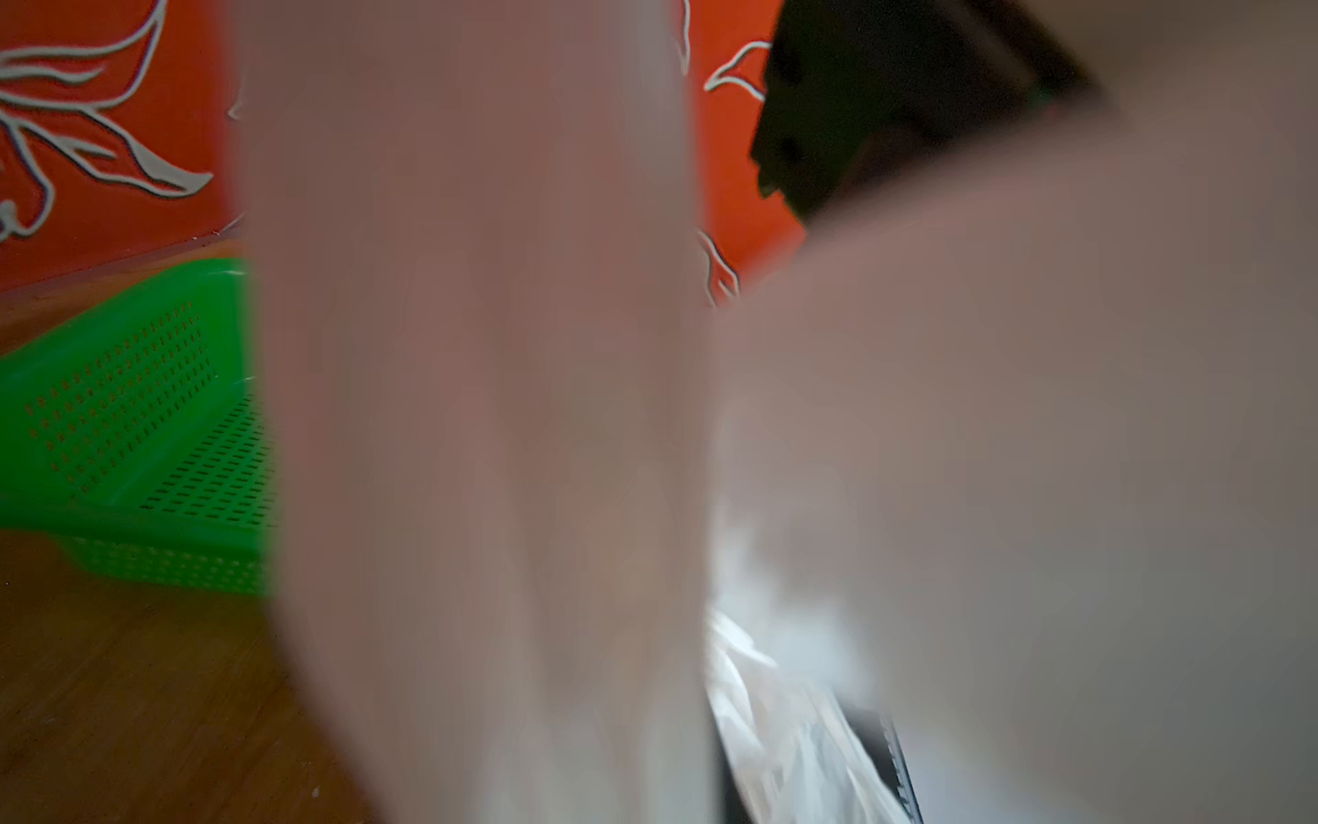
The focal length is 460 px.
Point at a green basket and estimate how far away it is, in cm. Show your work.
Location: (134, 470)
Edge pixels: (135, 286), (135, 579)
Apparent span = 579 - 286 = 293 px
True span: about 17.8 cm
Depth = focal length * true span / apparent span = 460 * 17.8 / 293 = 27.9 cm
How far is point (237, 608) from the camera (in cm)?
28.8
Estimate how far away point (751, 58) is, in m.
0.53
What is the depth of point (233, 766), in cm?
24.0
